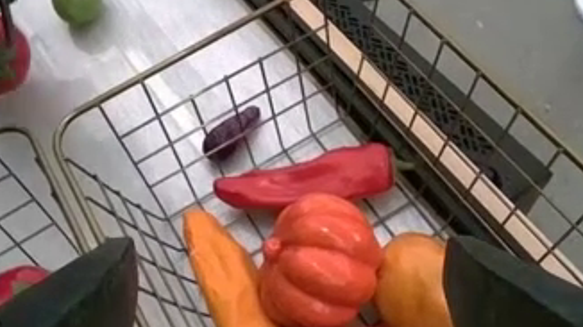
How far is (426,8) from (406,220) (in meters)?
1.374

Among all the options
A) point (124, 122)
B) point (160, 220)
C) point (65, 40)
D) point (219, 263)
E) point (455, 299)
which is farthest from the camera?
point (65, 40)

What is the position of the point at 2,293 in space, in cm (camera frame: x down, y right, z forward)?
(8.0, -17.6, 34.4)

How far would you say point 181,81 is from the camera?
0.498 m

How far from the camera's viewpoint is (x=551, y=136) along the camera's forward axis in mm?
296

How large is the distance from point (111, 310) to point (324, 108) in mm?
388

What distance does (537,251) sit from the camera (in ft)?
1.260

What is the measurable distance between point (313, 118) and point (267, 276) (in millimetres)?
158

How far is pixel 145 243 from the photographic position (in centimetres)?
42.1

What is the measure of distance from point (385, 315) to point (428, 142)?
5.32 inches

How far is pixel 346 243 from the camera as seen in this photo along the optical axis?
0.335 m

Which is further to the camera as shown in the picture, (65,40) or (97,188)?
(65,40)

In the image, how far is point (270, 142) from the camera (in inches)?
18.12

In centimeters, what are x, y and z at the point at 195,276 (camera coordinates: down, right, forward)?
(7.5, -6.4, 38.6)

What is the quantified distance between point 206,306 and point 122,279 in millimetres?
290

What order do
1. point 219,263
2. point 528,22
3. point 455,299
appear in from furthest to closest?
point 528,22, point 219,263, point 455,299

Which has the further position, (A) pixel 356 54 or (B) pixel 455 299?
(A) pixel 356 54

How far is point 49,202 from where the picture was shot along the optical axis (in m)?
0.445

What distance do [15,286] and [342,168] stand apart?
0.222 metres

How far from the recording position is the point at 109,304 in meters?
0.092

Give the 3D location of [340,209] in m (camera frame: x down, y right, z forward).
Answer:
(0.027, 0.028, 0.347)

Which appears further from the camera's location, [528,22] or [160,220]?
[528,22]

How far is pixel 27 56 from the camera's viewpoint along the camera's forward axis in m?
0.439
